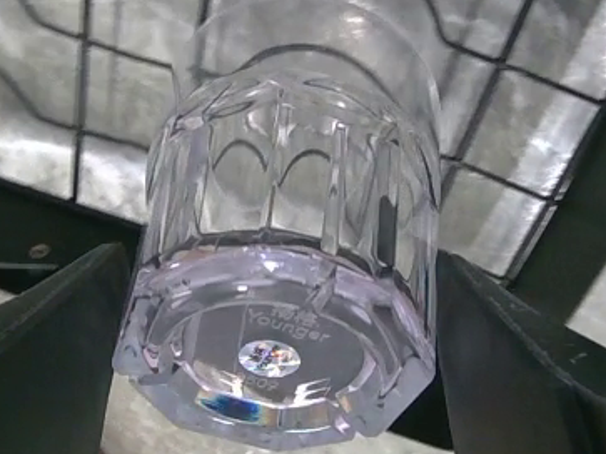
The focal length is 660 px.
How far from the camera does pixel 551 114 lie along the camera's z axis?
0.710 ft

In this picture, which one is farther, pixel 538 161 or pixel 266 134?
pixel 538 161

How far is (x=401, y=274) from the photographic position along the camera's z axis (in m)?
0.133

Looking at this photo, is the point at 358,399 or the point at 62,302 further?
the point at 358,399

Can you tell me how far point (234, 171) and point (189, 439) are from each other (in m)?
0.265

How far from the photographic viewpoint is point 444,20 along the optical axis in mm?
206

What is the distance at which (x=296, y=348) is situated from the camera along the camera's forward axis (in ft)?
0.433

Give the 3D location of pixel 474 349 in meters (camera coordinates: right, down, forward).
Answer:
(0.030, 0.021, 0.116)

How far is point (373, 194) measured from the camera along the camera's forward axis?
13.9 cm

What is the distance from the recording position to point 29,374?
0.098 meters

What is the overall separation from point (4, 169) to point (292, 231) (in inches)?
7.85

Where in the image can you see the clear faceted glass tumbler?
(279, 282)

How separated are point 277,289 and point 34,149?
18.7 centimetres

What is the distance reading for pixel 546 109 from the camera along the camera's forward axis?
0.709 feet

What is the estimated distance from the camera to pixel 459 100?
221 mm

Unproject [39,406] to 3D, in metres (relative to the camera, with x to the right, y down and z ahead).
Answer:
(-0.040, 0.027, 0.102)

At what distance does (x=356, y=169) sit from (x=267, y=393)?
0.167 feet

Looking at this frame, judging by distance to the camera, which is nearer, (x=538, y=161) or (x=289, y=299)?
(x=289, y=299)
